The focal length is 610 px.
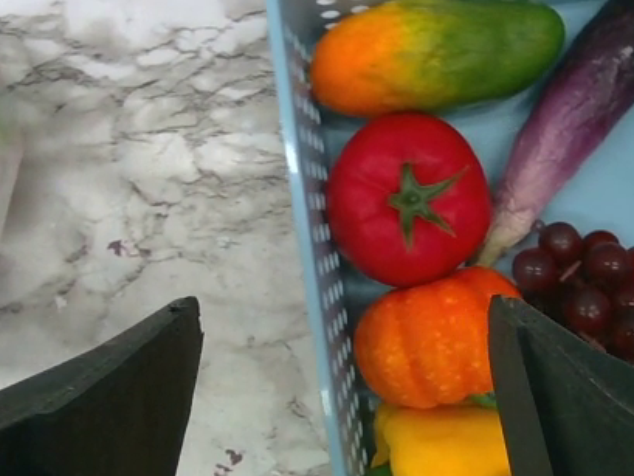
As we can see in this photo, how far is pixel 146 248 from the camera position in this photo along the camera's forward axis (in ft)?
1.159

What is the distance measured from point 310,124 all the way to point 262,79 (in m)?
0.064

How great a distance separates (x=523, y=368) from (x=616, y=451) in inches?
1.63

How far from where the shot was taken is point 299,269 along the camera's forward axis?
34.2cm

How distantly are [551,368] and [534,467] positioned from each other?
0.023m

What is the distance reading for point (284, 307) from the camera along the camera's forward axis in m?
0.344

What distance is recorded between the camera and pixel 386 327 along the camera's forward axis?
0.863 ft

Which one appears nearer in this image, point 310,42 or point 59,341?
point 310,42

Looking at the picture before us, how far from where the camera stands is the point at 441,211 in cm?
26.5

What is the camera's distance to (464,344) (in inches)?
9.86

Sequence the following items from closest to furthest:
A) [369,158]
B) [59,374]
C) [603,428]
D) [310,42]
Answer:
[603,428], [59,374], [369,158], [310,42]

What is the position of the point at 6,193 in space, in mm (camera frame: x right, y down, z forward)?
(-163, -24, 334)

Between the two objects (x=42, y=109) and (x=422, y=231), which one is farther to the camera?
(x=42, y=109)

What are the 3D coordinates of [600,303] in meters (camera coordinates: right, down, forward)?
(0.128, 0.029, 0.263)

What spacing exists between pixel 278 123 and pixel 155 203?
0.083 m

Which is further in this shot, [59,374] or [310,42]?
[310,42]

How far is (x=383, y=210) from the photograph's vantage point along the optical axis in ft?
0.878

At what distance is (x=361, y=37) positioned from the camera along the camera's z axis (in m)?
0.270

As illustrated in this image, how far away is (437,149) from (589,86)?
0.082m

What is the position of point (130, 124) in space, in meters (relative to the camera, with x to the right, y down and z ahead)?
(-0.104, -0.064, 0.352)

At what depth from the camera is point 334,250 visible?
303 mm

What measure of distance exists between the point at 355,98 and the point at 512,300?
16.7 cm

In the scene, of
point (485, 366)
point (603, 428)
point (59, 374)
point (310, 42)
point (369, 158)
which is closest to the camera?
point (603, 428)
